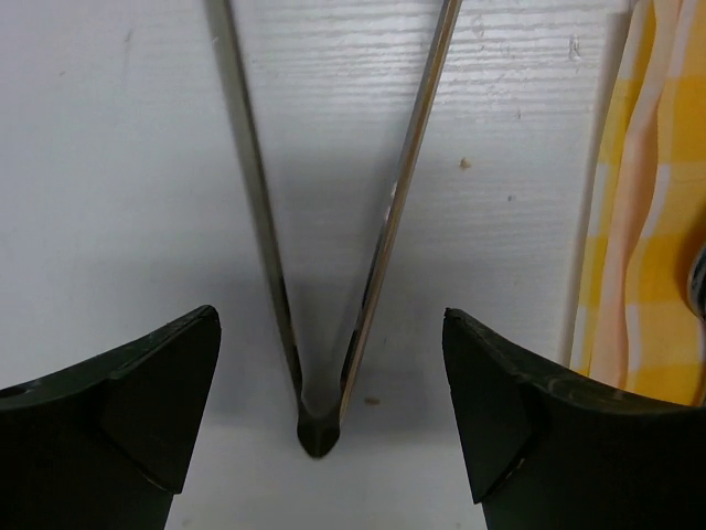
- Camera-to-pixel (x=569, y=120) range (metres)? Roughly is fine.
= 0.15
- Compute the depth of pixel (x=327, y=221) in camera coordinates. Use metres. Roughly is fine.
= 0.17
- Pixel (x=551, y=133) is how far from the camera (metres)? Roughly is fine.
= 0.15
- What's the depth to pixel (x=116, y=41) (metres)? Roughly is fine.
= 0.15
- Given 0.068 m, is pixel (x=520, y=212) nearer the camera than that? (yes/no)
= no
- What is the distance between pixel (x=520, y=212) and pixel (x=116, y=41), measured point to point (metres)? Roughly is fine.
= 0.16
